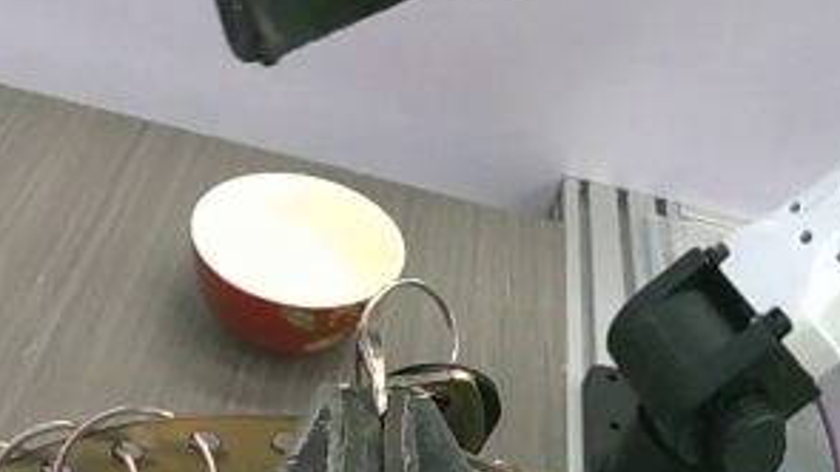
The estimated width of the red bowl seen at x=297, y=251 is 11.4 cm.
